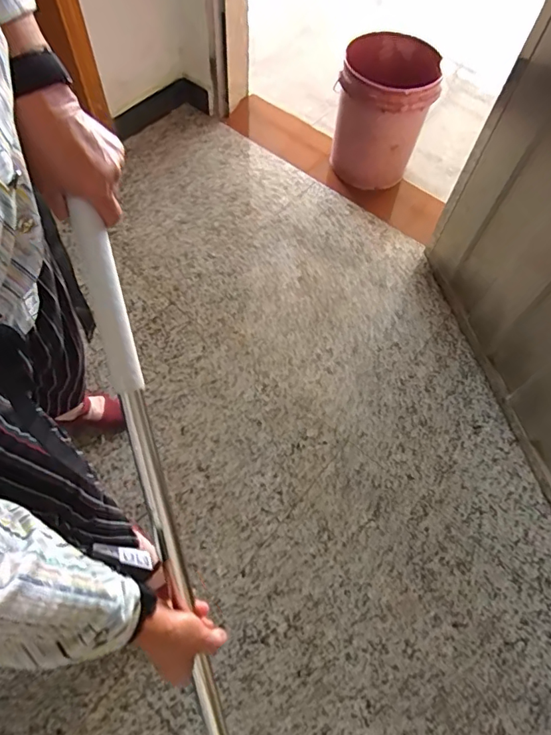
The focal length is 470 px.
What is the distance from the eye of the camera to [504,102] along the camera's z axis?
1071 mm

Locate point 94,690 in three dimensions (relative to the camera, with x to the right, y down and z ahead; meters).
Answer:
(-0.334, 0.596, 0.873)

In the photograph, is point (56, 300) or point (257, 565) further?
point (257, 565)

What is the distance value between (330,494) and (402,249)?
77.4cm

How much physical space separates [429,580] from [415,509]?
5.79 inches

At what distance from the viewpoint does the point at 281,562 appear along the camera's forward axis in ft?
3.293

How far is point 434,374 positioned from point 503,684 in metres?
0.678

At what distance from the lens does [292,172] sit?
154.0 centimetres

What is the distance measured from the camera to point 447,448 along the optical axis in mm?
1149

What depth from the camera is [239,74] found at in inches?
62.73

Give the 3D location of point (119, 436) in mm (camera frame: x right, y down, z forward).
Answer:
(-363, 161, 1096)

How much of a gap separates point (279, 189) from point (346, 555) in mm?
1098

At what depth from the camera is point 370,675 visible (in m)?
0.917

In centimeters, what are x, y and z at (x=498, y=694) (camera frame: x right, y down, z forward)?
(43.2, 63.4, 91.7)

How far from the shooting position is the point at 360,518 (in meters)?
1.052

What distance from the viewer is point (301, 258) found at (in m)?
1.387

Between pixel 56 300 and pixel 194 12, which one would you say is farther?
pixel 194 12

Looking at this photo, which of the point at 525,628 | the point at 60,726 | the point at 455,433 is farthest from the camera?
the point at 455,433

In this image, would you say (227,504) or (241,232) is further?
(241,232)

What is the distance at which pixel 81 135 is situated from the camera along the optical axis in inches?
15.38

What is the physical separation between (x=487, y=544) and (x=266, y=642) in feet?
1.715

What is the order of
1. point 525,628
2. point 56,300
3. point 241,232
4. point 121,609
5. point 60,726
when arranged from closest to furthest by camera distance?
point 121,609 → point 56,300 → point 60,726 → point 525,628 → point 241,232

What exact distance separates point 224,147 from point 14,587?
1531mm
